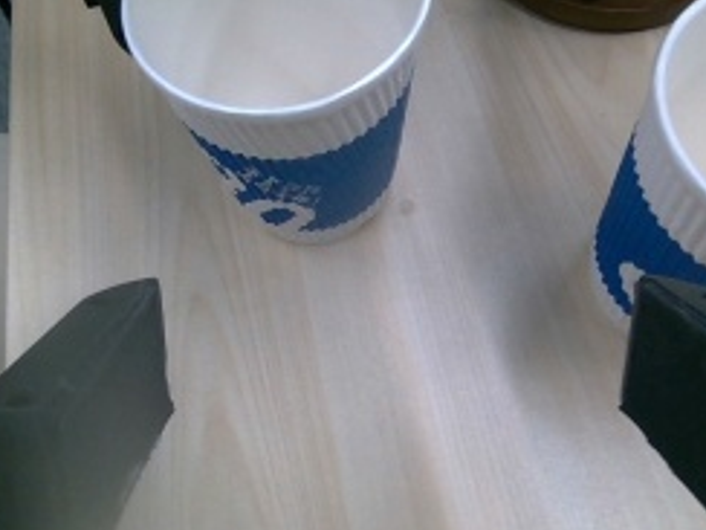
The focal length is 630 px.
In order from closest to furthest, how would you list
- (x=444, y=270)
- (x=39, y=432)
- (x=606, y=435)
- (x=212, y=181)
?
(x=39, y=432)
(x=606, y=435)
(x=444, y=270)
(x=212, y=181)

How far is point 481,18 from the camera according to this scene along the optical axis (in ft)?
0.875

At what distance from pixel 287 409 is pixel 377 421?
2.9 cm

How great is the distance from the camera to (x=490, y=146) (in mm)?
240

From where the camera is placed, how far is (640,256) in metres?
0.167

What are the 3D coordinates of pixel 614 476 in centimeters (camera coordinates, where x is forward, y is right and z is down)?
(19.0, 7.9, 6.4)

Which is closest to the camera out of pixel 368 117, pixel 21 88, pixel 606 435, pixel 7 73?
pixel 368 117

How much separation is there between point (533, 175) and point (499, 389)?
8.2 centimetres

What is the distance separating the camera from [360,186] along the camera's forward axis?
190mm

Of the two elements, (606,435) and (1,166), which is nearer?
(606,435)

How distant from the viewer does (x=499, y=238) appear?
0.735ft

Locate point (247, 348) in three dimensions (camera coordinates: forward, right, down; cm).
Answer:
(21.3, -3.6, 2.9)

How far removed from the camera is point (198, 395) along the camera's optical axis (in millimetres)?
207

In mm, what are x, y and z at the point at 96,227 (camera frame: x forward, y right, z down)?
(236, -97, -14)

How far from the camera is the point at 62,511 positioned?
0.066 m

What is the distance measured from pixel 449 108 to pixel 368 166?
8.1 centimetres

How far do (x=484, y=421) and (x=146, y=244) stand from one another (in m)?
0.135

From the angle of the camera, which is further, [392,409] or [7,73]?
[7,73]

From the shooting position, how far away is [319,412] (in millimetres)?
203

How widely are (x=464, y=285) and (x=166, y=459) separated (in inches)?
4.49

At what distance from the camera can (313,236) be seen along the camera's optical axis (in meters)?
0.216

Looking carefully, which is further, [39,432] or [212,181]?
[212,181]
